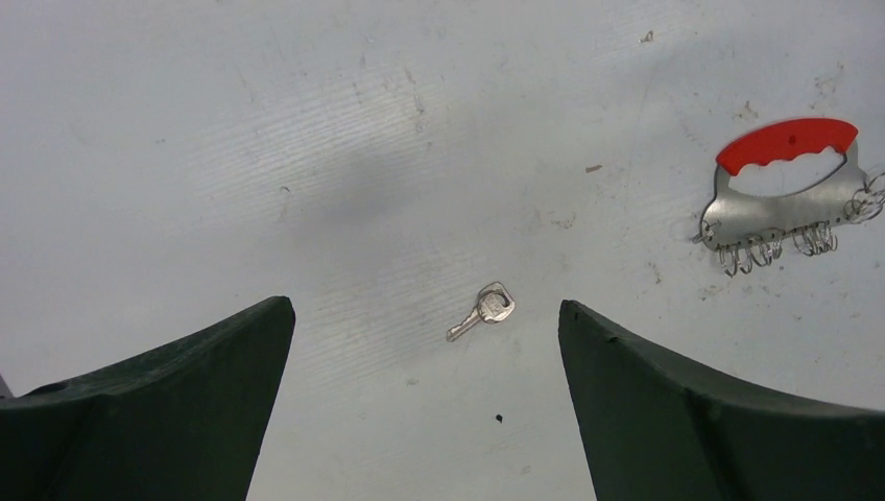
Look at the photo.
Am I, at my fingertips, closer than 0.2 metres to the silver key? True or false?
true

